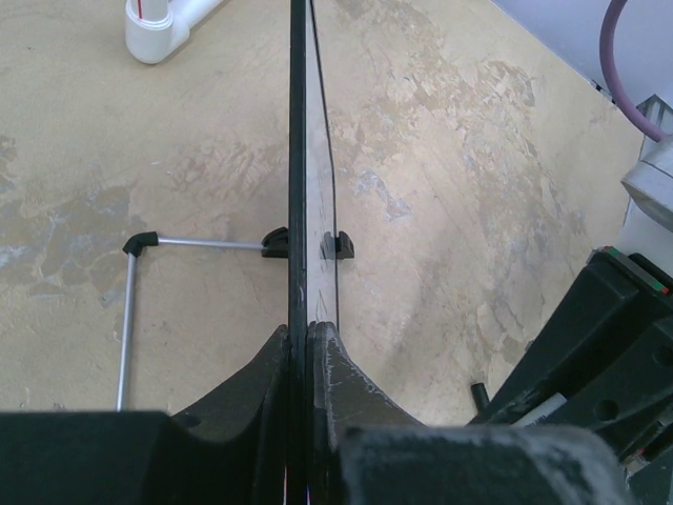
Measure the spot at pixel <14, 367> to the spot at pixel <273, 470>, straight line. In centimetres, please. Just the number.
27.3
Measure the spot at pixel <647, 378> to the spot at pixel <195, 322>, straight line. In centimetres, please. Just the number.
26.6
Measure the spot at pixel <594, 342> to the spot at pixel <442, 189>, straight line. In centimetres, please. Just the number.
26.7
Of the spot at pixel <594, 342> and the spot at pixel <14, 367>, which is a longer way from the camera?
spot at pixel <14, 367>
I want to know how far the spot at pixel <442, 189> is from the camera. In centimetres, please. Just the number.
44.1
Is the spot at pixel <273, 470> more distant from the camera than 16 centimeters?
no
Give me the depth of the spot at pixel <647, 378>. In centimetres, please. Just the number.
17.0
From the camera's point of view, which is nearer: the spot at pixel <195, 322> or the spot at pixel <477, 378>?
spot at pixel <195, 322>
